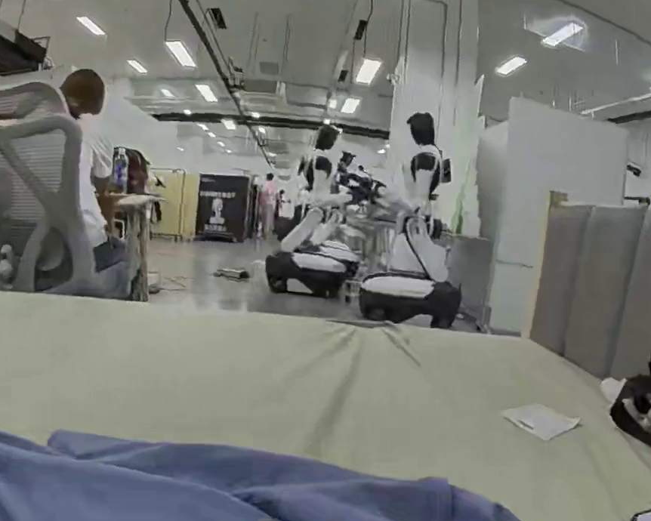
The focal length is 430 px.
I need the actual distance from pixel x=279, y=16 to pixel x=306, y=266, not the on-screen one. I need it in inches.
202.7 inches.

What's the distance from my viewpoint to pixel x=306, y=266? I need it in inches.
146.6 inches.

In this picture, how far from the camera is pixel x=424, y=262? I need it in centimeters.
302.1 centimeters.

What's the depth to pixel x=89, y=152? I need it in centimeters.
136.6 centimeters.

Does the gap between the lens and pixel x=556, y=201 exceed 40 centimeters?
Yes.

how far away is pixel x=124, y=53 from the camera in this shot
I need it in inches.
258.8 inches.

